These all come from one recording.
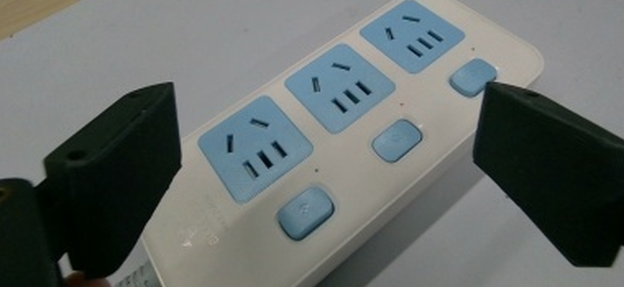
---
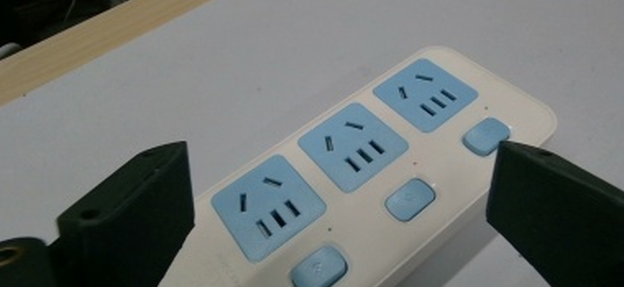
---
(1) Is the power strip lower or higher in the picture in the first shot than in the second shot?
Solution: higher
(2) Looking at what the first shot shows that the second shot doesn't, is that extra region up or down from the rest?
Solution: down
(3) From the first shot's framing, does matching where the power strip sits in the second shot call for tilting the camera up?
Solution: yes
